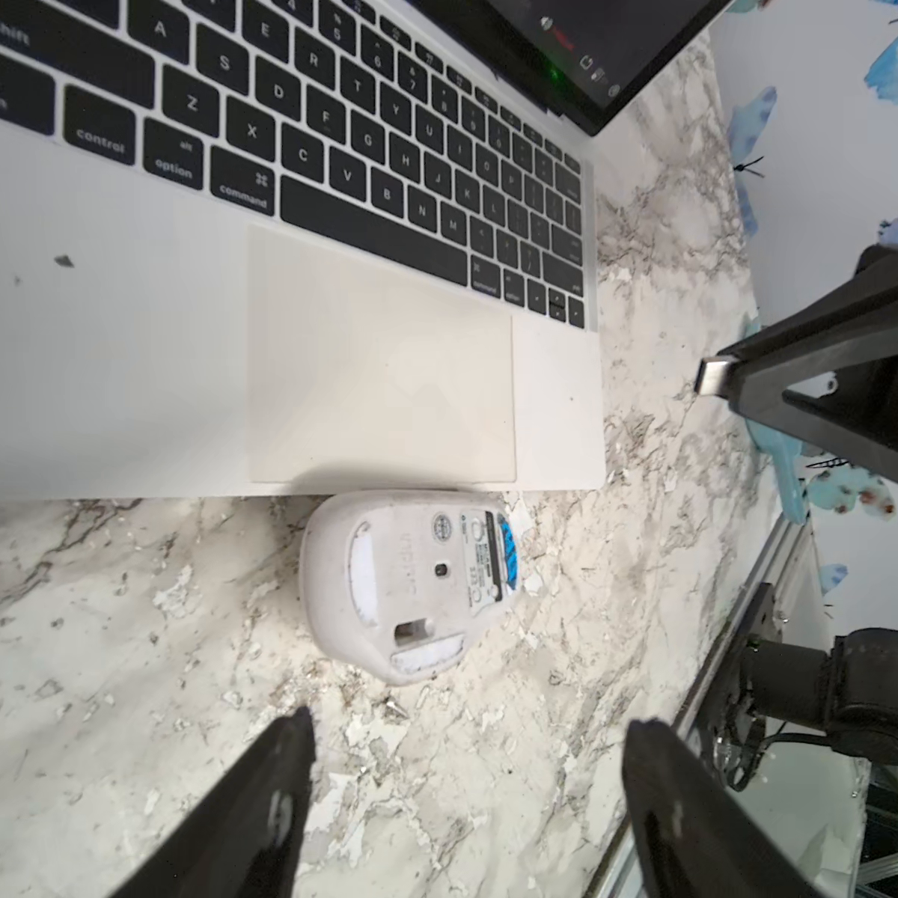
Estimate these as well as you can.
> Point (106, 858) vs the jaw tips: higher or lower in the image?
lower
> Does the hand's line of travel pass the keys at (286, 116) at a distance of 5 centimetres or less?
no
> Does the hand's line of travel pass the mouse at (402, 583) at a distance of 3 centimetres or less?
no
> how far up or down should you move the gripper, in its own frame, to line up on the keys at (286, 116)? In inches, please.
4.3 inches up
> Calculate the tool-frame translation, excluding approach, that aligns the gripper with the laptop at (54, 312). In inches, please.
4.5 inches left and 2.3 inches up
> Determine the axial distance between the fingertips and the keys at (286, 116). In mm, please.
162 millimetres
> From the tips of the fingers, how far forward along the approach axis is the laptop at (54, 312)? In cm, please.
8.0 centimetres
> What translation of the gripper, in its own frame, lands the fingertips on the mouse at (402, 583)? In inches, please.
0.9 inches left, 1.3 inches down and 3.2 inches forward
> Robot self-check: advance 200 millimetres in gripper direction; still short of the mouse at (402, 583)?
no
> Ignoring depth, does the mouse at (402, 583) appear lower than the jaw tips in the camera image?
no
